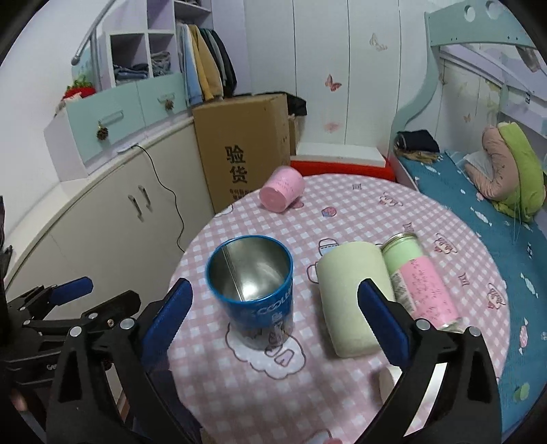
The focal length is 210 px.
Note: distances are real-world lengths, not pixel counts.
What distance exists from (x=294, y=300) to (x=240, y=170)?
95.4 cm

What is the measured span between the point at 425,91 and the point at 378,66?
418mm

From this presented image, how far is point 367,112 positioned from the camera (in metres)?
1.343

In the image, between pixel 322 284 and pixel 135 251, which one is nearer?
pixel 322 284

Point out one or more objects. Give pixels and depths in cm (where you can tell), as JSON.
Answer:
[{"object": "cream cup", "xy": [352, 301]}, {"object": "pink checked tablecloth", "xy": [342, 212], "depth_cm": 37.4}, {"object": "pink cup", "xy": [282, 190], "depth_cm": 35.6}, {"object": "blue metal cup", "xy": [253, 294], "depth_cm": 14.8}, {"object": "cardboard box", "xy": [246, 150], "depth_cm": 101.4}, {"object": "bed", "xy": [479, 212]}]

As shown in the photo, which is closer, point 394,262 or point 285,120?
point 394,262

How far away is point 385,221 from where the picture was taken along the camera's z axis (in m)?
0.345

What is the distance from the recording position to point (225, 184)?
118.2 cm

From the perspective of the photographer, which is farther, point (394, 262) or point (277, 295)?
point (394, 262)

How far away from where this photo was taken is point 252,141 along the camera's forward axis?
0.976 m

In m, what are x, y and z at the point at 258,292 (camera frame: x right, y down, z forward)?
(-0.011, 0.052, 0.149)

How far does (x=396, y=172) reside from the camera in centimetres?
132.0

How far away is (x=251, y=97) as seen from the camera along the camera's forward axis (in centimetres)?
97.6

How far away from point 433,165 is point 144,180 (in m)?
1.724

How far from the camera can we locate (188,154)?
100.1 cm

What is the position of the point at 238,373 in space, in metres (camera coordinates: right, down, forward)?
(-0.036, 0.157, 0.177)

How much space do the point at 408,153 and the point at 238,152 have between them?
114.5 cm

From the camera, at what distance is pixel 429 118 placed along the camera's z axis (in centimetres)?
118.5
